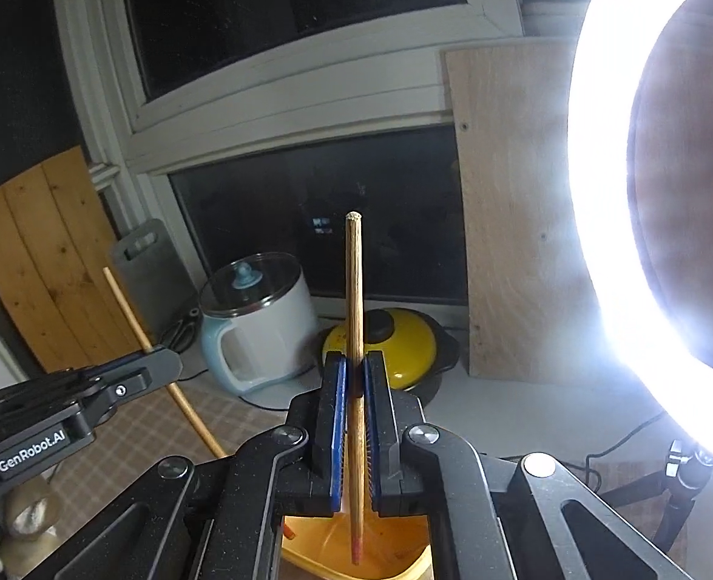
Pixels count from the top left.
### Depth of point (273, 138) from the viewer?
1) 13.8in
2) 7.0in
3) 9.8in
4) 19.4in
4) 19.4in

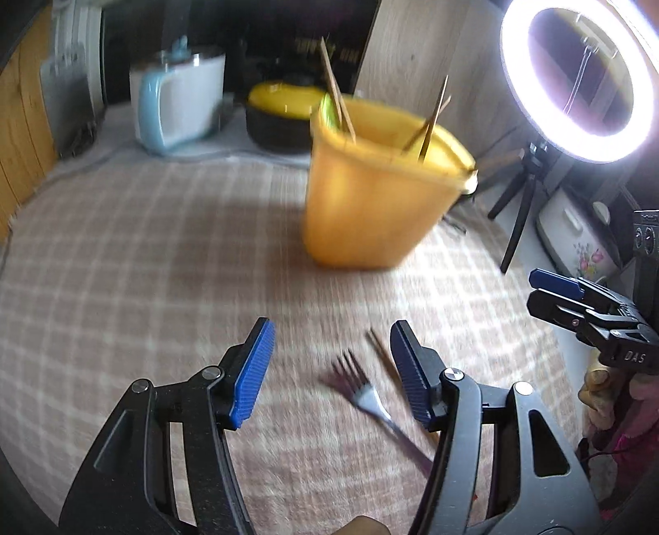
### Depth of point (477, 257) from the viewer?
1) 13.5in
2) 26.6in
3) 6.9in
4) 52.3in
1) 13.5in

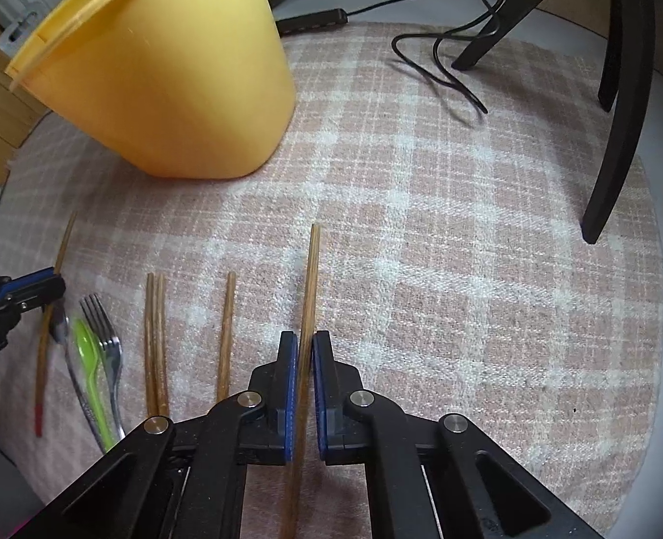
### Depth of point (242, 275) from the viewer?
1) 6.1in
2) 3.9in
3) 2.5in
1) 6.1in

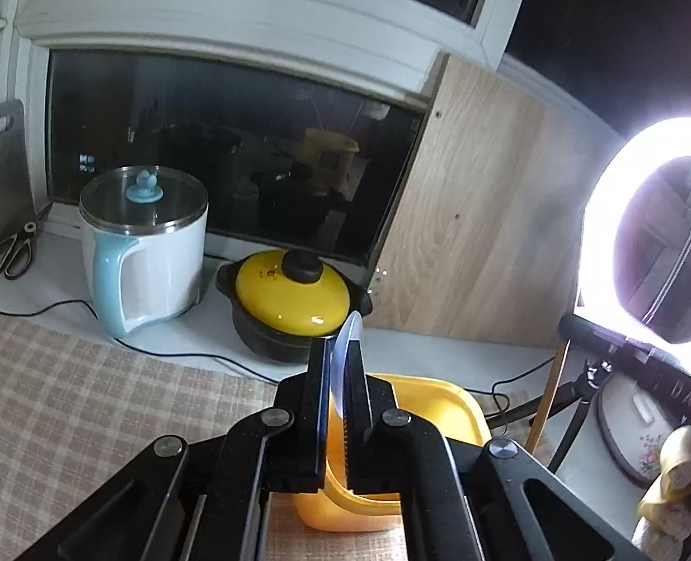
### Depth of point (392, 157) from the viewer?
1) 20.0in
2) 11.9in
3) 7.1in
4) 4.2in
1) 20.0in

